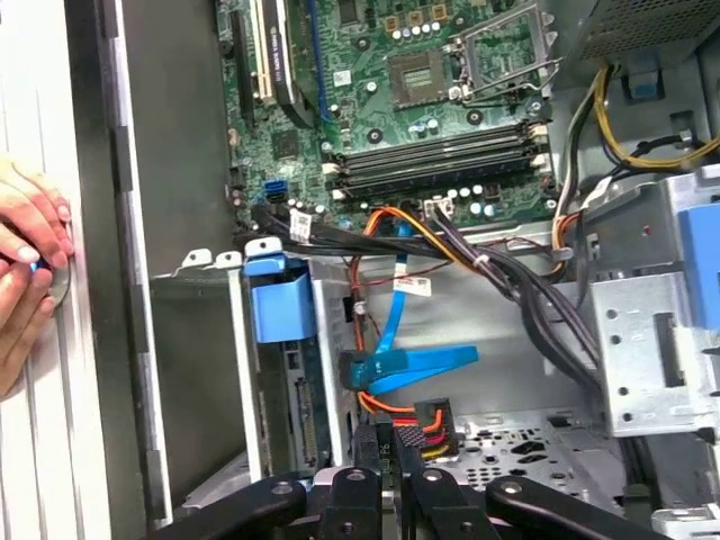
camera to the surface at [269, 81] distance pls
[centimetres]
Somewhere near 34.8 centimetres.
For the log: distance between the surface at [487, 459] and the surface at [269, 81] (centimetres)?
It comes to 31.4 centimetres.
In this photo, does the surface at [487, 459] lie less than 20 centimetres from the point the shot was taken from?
no
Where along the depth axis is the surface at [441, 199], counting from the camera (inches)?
I'd say 12.2 inches.
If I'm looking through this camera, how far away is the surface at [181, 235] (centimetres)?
About 25.9 centimetres from the camera.
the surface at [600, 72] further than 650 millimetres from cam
no
